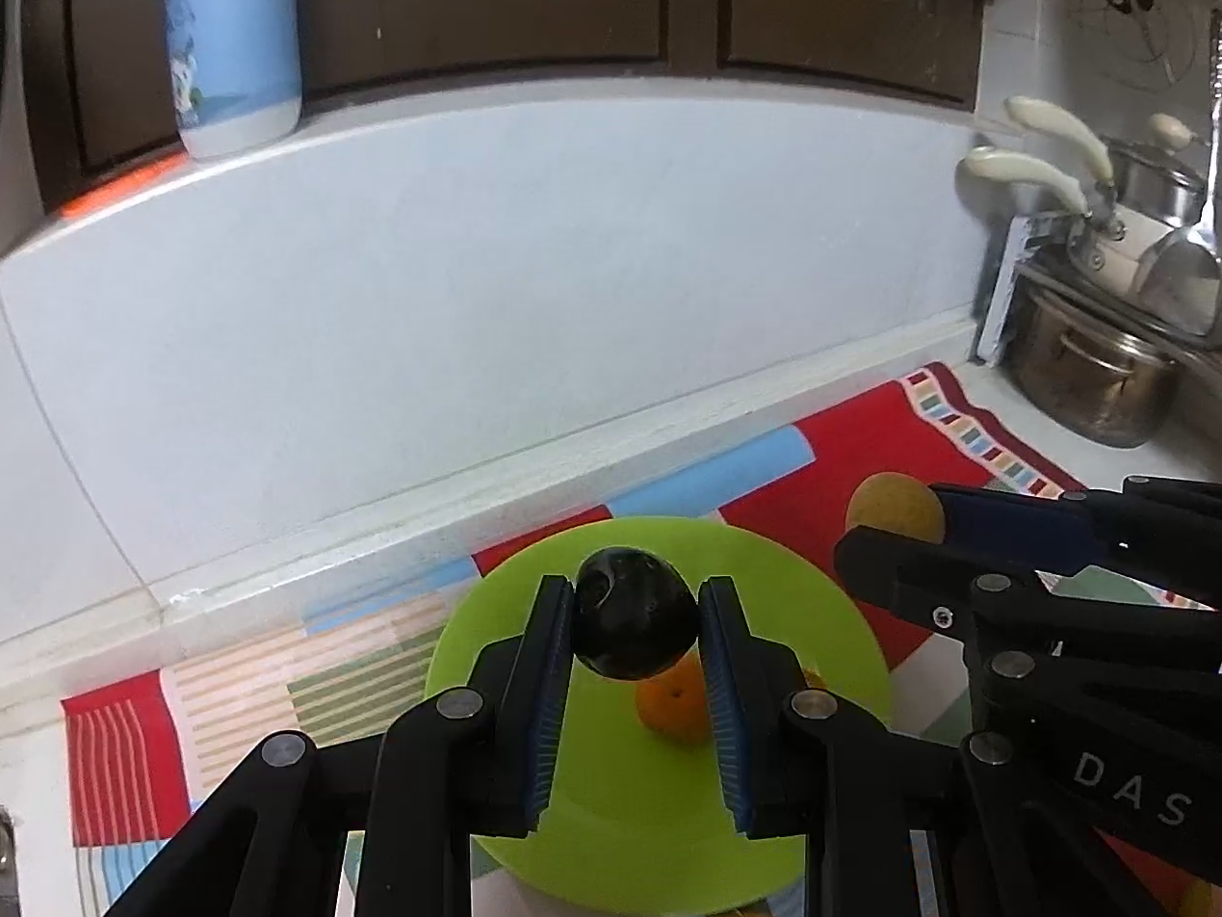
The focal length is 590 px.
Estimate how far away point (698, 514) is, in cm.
36.7
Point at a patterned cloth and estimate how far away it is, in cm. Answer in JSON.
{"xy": [345, 669], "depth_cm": 26.7}
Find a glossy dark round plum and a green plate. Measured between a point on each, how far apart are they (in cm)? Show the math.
Glossy dark round plum: pixel (634, 625), depth ≈ 10.7 cm
Green plate: pixel (634, 834), depth ≈ 20.8 cm
Gap across the image ≈ 12.9 cm
Depth gap = 20.8 - 10.7 = 10.1 cm
Distance = √(gap across the image² + depth gap²) = √(12.9² + 10.1²) = 16.4 cm
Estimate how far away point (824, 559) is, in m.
0.341
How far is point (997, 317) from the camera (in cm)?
50.1
